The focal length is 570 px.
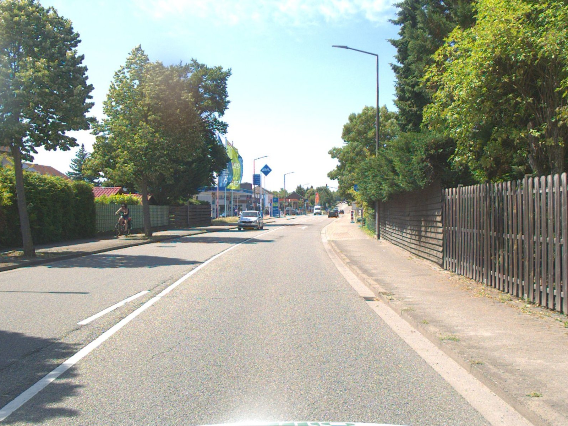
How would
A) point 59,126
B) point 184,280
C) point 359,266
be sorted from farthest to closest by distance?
point 59,126, point 359,266, point 184,280

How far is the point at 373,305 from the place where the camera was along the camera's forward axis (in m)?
9.40

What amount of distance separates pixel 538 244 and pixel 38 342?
22.9 feet

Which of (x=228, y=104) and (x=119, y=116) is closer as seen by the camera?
(x=119, y=116)

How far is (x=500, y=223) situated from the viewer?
10.2 metres

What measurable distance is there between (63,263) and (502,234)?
11.1 metres

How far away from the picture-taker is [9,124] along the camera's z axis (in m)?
15.6

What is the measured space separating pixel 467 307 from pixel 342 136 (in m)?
45.2

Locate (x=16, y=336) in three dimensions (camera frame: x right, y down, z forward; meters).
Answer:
(-3.10, 1.36, 6.63)

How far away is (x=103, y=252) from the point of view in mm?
19564

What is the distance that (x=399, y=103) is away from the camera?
2610 centimetres

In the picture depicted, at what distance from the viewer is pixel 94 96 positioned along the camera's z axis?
17138 mm

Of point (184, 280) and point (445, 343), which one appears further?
point (184, 280)

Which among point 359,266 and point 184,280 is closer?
point 184,280

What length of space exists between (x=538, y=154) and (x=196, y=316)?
6244 mm

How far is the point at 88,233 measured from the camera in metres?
28.5

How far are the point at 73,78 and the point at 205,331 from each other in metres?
12.8

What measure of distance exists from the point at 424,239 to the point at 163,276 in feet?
25.0

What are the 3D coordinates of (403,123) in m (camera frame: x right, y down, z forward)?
(5.53, -3.94, 26.51)

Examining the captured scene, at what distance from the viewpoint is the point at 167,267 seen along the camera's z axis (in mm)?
14586

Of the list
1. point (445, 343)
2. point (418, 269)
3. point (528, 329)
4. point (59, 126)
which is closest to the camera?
point (445, 343)

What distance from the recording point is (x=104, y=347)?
20.1ft

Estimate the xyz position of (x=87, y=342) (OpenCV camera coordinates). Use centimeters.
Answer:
(-218, 137, 633)
